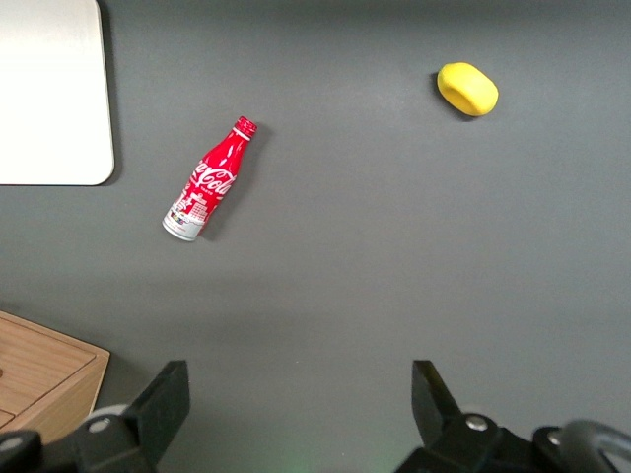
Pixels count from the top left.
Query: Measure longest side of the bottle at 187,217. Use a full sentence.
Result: Physically, the bottle at 187,217 is about 18.6 cm in length.
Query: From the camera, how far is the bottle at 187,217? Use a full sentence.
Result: The bottle at 187,217 sits 51.4 cm from the camera.
